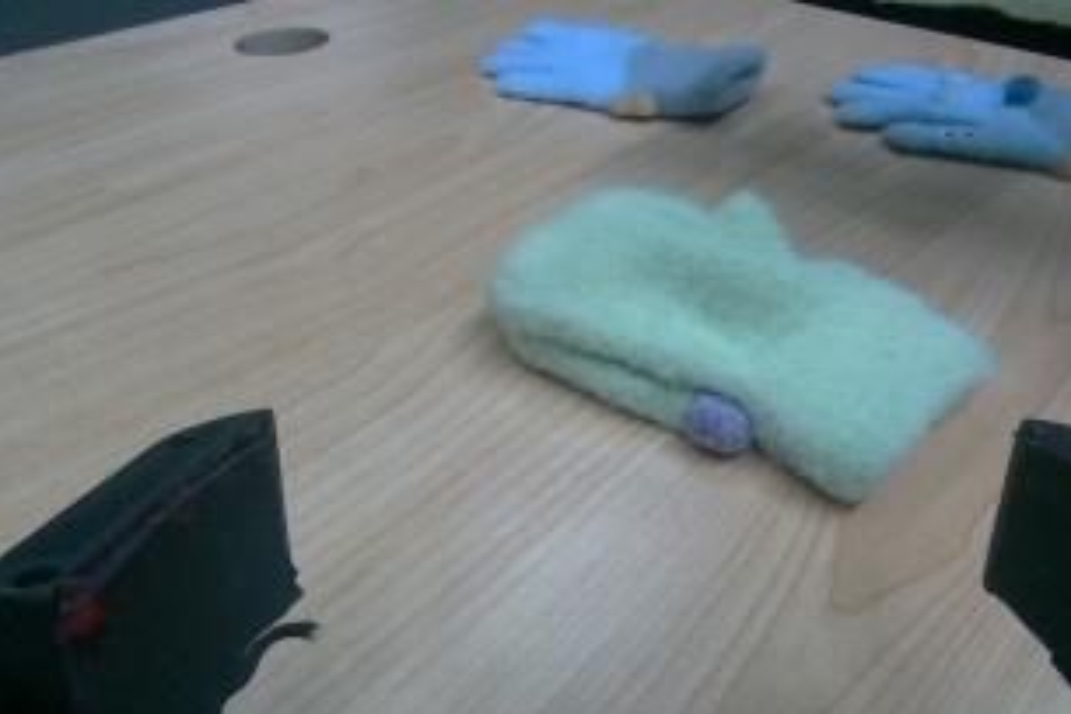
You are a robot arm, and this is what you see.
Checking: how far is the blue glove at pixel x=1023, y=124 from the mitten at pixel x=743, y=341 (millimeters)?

204

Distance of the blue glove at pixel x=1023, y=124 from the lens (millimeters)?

293

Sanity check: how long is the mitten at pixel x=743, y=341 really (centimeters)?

10.6

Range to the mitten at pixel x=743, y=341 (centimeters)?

17.6

